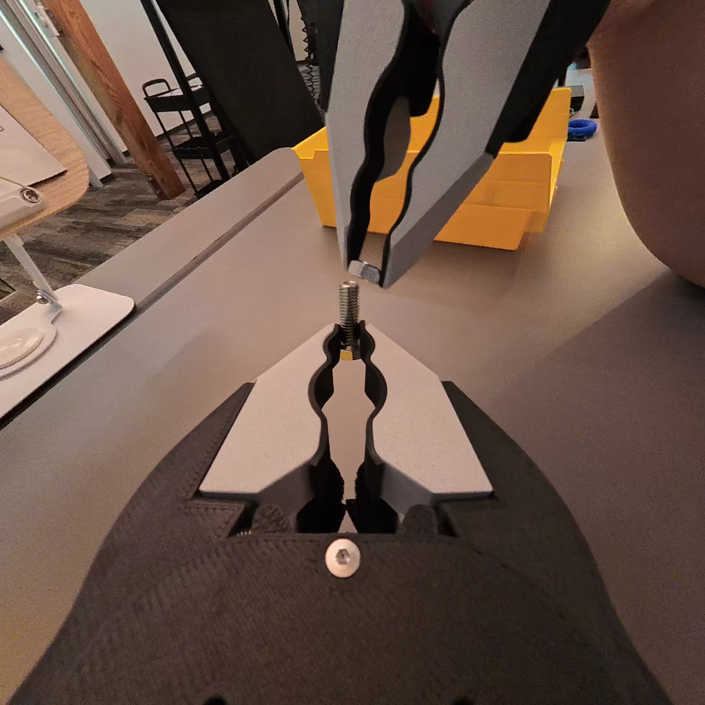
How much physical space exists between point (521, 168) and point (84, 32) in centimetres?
309.4

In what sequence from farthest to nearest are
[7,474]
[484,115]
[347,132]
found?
[7,474] → [347,132] → [484,115]

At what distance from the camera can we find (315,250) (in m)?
0.40

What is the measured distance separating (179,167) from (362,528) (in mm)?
4060

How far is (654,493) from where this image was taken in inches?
6.85

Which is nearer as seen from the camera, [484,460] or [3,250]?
[484,460]

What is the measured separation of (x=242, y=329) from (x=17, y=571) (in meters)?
0.23

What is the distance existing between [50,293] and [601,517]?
576mm

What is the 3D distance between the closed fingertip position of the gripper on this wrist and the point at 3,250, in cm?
379.1

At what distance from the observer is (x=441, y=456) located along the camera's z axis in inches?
2.82

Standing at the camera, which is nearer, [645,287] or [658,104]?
[658,104]

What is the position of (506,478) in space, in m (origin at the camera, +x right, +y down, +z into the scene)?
(0.035, 0.028, 0.067)

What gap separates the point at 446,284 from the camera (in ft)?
1.05

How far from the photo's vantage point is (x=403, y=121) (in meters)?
0.14

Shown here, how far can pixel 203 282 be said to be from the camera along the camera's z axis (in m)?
0.39

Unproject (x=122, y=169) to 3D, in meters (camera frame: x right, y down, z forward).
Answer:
(-2.715, -2.159, 3.497)

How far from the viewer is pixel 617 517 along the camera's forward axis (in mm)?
169

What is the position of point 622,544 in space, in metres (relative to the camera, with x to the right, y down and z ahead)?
(0.147, 0.105, 0.162)

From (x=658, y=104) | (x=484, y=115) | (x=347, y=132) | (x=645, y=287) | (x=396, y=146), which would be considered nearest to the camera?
(x=484, y=115)

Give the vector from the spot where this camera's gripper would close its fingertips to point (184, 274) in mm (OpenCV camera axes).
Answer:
(-233, -94, 257)

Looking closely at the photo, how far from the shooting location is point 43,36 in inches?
113.30

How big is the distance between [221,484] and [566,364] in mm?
264

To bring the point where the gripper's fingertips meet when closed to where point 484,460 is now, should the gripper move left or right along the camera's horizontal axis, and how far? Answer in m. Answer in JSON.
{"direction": "right", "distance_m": 0.032}

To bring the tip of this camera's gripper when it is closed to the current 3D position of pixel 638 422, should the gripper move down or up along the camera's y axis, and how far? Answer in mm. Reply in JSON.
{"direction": "down", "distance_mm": 62}

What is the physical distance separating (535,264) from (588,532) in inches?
10.12

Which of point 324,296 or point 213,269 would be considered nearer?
point 324,296

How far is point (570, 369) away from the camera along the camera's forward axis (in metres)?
0.23
